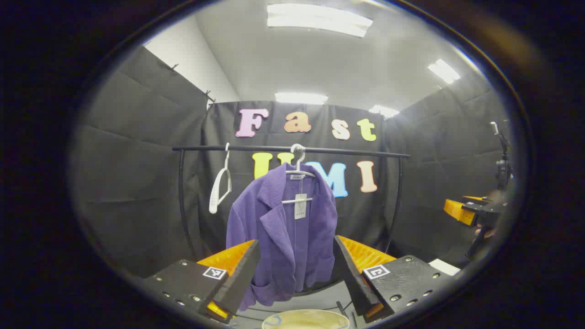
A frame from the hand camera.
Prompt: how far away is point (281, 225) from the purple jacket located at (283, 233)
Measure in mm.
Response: roughly 24 millimeters

